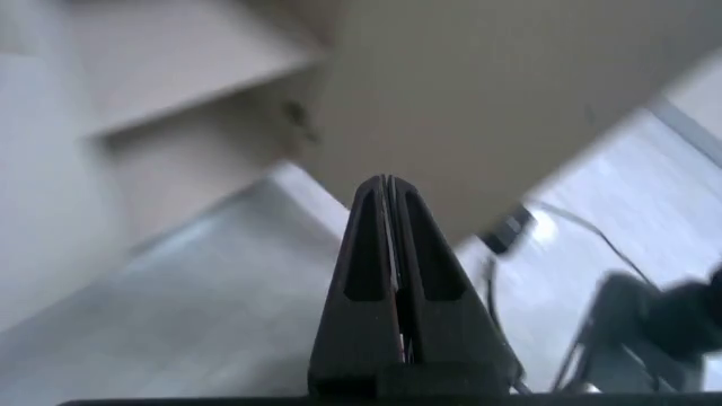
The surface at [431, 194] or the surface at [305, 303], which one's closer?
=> surface at [431, 194]
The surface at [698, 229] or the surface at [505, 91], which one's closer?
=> surface at [505, 91]
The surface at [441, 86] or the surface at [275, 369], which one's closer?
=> surface at [441, 86]
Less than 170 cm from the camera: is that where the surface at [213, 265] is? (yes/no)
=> Yes
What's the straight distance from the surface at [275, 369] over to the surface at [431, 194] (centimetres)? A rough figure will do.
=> 46
